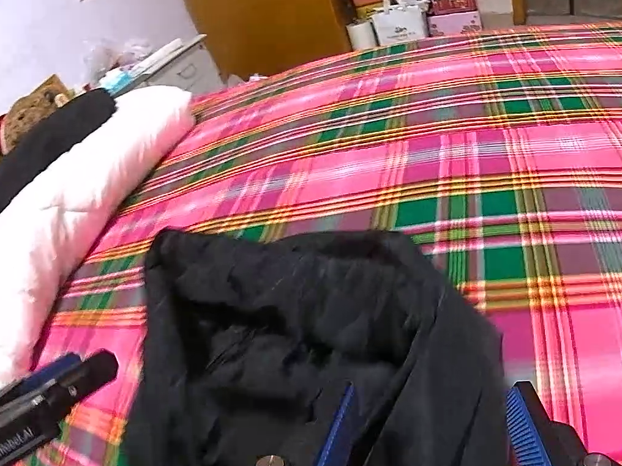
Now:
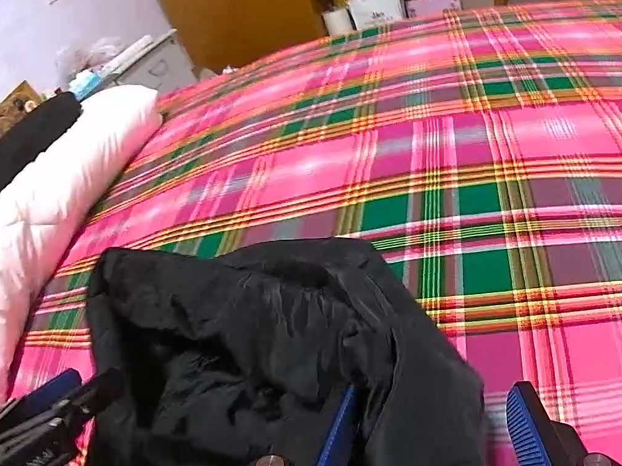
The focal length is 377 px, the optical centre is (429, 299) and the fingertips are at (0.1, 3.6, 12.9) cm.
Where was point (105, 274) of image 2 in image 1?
[161, 250]
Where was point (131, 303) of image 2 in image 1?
[185, 278]
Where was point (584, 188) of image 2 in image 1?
[590, 196]
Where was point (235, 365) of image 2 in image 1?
[286, 330]
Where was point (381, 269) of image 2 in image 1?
[417, 255]
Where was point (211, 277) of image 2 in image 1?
[264, 257]
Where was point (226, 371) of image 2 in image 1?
[276, 336]
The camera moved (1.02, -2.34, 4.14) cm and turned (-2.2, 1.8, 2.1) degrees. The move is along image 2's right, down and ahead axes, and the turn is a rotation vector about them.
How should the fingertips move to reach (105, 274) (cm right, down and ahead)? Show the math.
Same point in image 1: (161, 250)
Lens distortion: too large to triangulate
Estimated depth ≈ 20.1 cm
Right of the camera ≈ -23.9 cm
Down from the camera ≈ -1.8 cm
Offset = (right, down, depth) - fingertips = (-23.9, -1.8, 20.1) - (0.1, 3.6, 12.9) = (-24.0, -5.4, 7.2) cm
Would closing now pinch that exact spot? no
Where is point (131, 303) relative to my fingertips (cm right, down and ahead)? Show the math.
Same point in image 1: (185, 278)
Lens distortion: too large to triangulate
Estimated depth ≈ 20.9 cm
Right of the camera ≈ -21.4 cm
Down from the camera ≈ 0.3 cm
Offset = (right, down, depth) - fingertips = (-21.4, 0.3, 20.9) - (0.1, 3.6, 12.9) = (-21.5, -3.3, 8.0) cm
Would closing now pinch that exact spot? no
